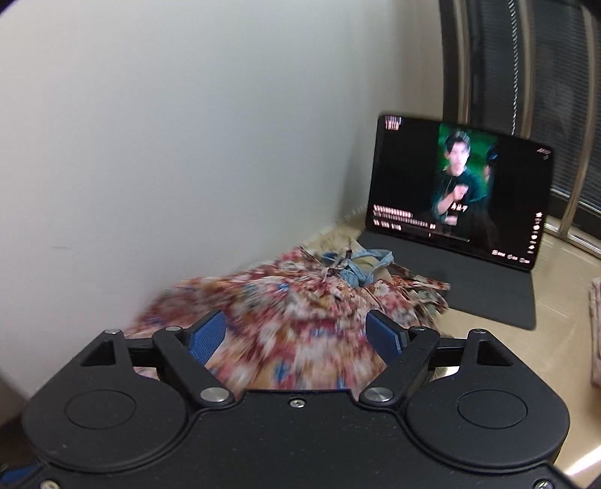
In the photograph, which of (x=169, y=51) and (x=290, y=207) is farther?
(x=290, y=207)

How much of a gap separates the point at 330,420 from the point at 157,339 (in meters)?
0.06

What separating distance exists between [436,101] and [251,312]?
584mm

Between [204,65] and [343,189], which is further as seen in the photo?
[343,189]

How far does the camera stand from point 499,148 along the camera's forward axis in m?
0.29

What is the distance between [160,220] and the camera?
0.26 meters

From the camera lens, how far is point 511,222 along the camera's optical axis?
11.91 inches

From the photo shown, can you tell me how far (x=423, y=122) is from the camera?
0.34m

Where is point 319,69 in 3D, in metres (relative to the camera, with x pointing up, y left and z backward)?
(0.237, -0.033, -0.325)

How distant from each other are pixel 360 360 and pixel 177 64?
0.981ft

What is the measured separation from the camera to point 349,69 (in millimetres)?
361

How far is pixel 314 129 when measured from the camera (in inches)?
14.34

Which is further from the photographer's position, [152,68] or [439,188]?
[439,188]

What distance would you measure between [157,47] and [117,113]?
0.236 feet

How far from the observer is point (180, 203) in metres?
0.27

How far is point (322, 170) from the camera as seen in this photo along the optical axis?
40.8cm

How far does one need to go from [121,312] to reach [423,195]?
1.374ft

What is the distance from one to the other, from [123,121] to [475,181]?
41.9cm

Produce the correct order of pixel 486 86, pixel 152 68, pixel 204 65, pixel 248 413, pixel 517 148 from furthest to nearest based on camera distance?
1. pixel 486 86
2. pixel 517 148
3. pixel 204 65
4. pixel 152 68
5. pixel 248 413

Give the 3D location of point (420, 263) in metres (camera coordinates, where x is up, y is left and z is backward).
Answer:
(-0.025, -0.168, -0.350)

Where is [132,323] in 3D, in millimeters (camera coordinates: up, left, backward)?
(-91, 187, -272)

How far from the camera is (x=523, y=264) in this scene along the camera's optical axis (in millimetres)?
301

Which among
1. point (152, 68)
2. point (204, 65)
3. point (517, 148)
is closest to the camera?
point (152, 68)
